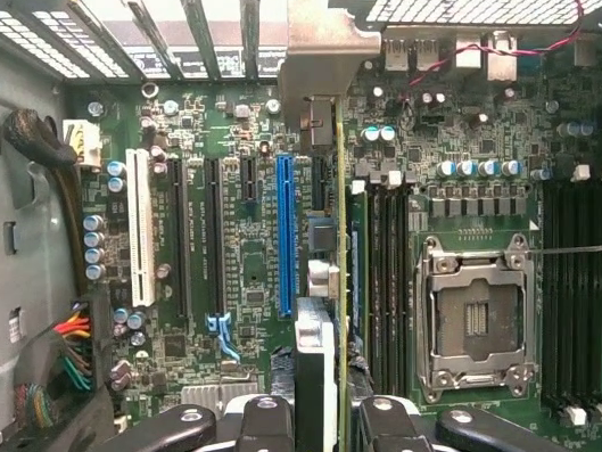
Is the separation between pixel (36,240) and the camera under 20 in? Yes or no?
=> yes
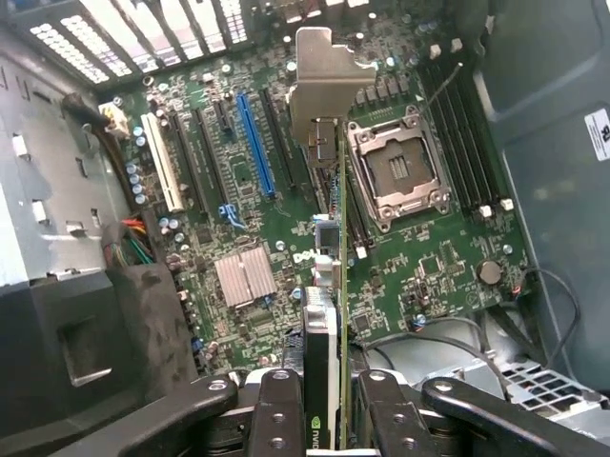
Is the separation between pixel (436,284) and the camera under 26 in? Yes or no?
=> yes
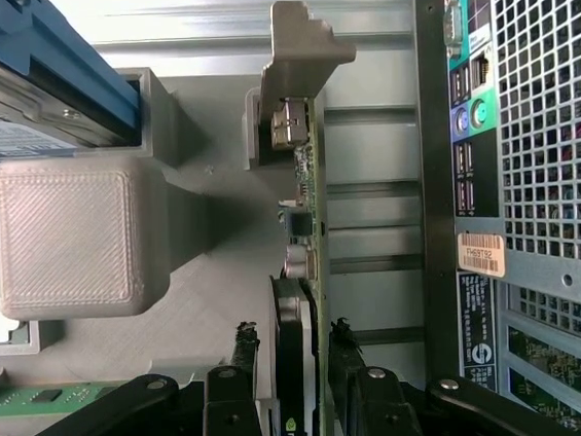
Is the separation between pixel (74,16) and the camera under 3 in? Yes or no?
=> no
